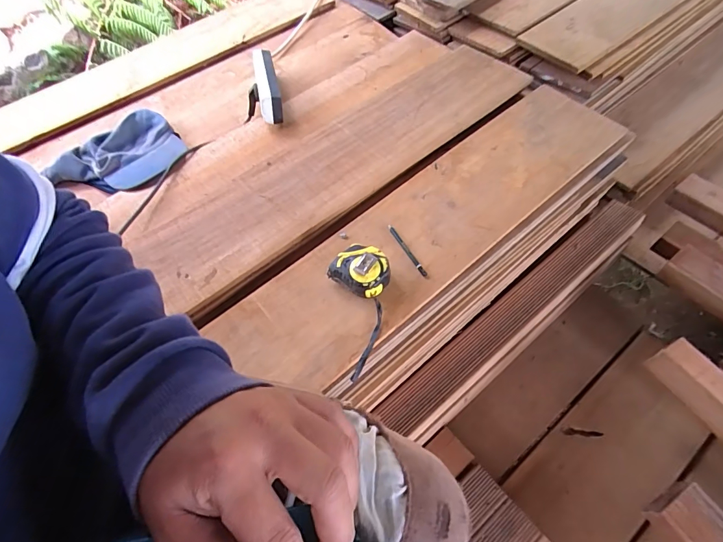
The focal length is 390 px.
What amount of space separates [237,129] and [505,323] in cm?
68.8

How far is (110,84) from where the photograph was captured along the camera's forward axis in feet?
4.13

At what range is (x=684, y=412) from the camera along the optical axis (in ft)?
2.42

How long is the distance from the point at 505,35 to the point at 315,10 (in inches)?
23.08

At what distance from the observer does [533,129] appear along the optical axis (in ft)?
2.33

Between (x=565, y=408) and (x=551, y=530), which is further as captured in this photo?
(x=565, y=408)

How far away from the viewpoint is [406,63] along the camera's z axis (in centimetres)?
91.3

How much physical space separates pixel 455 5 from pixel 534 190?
666 millimetres

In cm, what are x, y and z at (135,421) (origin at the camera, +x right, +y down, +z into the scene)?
(-11.9, 7.9, 20.5)

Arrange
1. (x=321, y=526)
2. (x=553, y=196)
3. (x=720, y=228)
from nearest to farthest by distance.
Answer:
(x=321, y=526) < (x=553, y=196) < (x=720, y=228)

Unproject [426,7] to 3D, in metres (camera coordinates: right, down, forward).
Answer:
(0.178, -0.721, 1.064)

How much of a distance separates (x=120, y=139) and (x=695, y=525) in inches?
47.33

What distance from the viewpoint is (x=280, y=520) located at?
17.5cm

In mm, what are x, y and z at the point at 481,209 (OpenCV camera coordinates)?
(195, -100, 635)

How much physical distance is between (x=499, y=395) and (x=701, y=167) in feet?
2.87

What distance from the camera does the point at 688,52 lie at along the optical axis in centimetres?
115.7

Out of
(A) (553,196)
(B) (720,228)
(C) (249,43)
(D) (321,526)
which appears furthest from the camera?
(C) (249,43)

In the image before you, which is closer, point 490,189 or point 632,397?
point 490,189

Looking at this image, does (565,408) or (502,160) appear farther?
(565,408)

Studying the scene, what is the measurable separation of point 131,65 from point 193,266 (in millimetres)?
1014

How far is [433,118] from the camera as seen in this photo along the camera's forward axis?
75.7 centimetres

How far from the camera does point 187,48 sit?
48.77 inches

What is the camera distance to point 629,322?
0.85 metres
